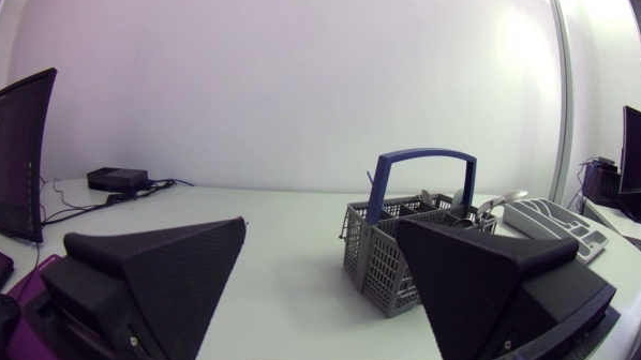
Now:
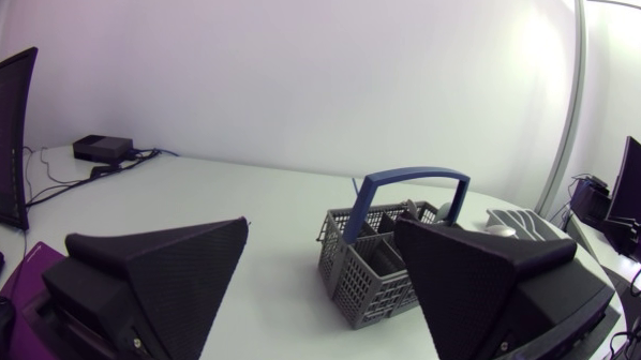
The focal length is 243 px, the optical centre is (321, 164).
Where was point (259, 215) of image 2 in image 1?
[279, 230]
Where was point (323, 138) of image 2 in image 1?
[333, 158]
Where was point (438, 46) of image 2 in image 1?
[430, 58]
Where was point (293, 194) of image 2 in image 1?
[310, 210]
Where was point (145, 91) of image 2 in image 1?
[158, 124]
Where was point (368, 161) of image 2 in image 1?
hidden
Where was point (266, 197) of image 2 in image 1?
[284, 214]
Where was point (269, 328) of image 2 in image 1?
[298, 323]
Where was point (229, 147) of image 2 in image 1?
[243, 173]
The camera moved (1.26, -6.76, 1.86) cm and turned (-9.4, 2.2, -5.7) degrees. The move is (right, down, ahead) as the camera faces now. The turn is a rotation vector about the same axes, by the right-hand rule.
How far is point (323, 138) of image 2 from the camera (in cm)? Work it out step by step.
In image 1: (333, 158)
Lens distortion: small
Without the rotation = (333, 158) rotated by (9.4, -2.2, 5.7) degrees = (326, 118)
Disparity in y = 118 − 138 = -20 px
Pixels from centre = 118 − 164 = -46 px
Depth = (focal length × move down − pixels from centre × move ahead) / disparity = (243 × (-6.76) − (-46) × 1.86) / (-20) = (-1642.68 − (-85.56)) / (-20) = -1557.12 / (-20) = 77.9 cm
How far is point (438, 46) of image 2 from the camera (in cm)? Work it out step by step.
In image 1: (430, 58)
Lens distortion: too large to triangulate
Depth by eye ≈ 69.4 cm
